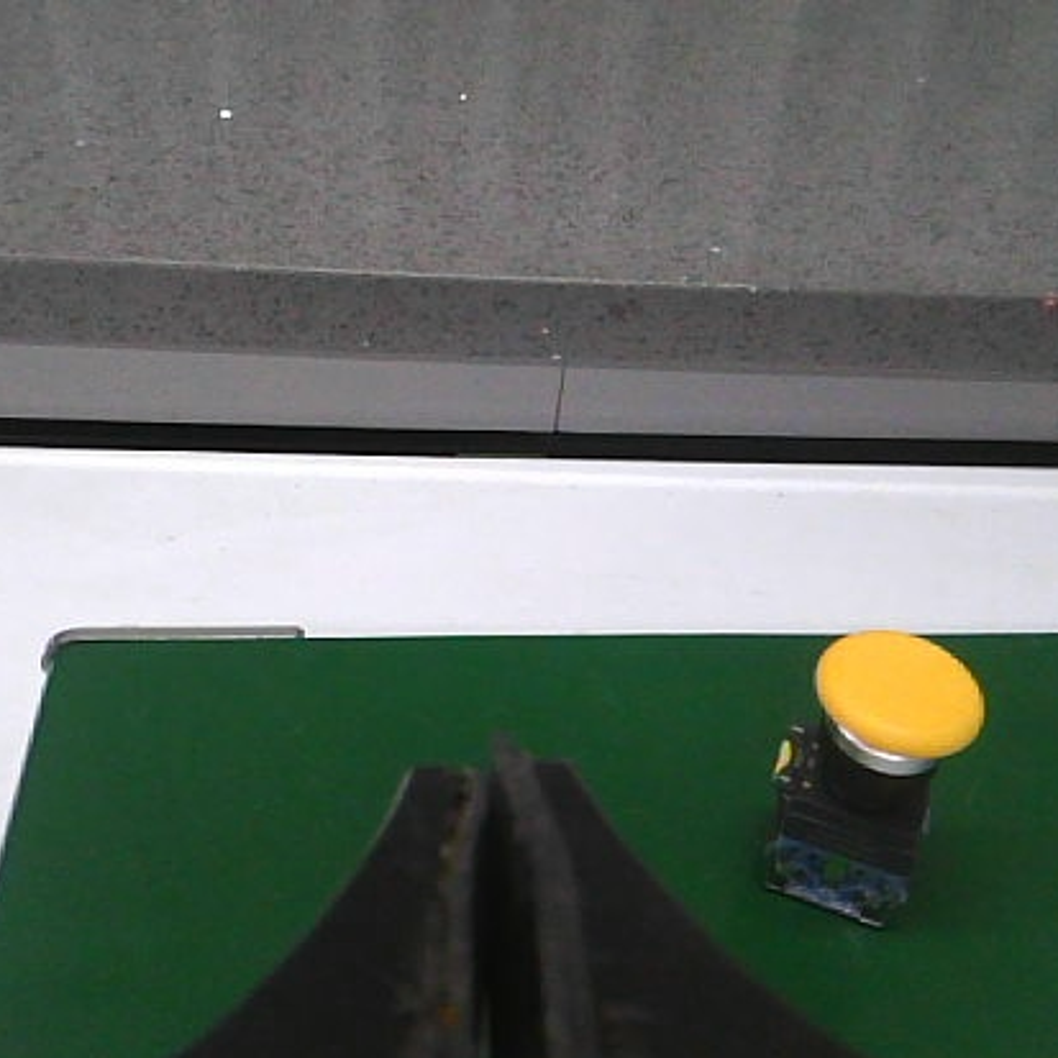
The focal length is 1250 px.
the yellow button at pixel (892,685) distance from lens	30.0 cm.
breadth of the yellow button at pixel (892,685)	3.8 cm.
